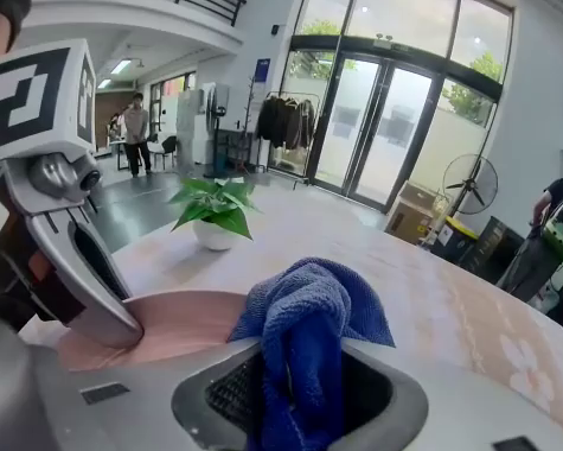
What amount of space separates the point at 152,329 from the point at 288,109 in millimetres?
3255

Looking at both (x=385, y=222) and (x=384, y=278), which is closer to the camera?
(x=384, y=278)

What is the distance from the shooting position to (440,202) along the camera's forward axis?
222.8 centimetres

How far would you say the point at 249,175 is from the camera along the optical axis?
3343 millimetres

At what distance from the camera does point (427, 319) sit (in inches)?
6.68

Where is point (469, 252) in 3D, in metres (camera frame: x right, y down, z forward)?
(2.402, 0.260, 1.568)

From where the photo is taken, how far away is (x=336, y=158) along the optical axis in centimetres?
305.1

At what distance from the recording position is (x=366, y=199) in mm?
2953

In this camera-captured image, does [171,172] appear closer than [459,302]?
No

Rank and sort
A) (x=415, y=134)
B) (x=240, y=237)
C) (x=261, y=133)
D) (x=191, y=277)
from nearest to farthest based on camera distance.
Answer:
1. (x=191, y=277)
2. (x=240, y=237)
3. (x=415, y=134)
4. (x=261, y=133)

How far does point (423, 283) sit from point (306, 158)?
334.4cm

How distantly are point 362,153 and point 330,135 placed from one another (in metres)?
0.65

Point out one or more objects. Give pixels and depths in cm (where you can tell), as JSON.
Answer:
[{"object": "bunched blue cloth", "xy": [304, 306]}, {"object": "pink plate", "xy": [179, 321], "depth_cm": 12.0}]

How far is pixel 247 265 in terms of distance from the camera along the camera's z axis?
0.21 meters

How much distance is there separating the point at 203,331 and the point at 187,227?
18.1 cm

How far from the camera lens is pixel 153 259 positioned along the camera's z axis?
0.640 ft

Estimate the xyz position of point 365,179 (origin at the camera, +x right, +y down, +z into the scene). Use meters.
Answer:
(1.424, -0.818, 2.882)

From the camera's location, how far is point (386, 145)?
252.0 cm
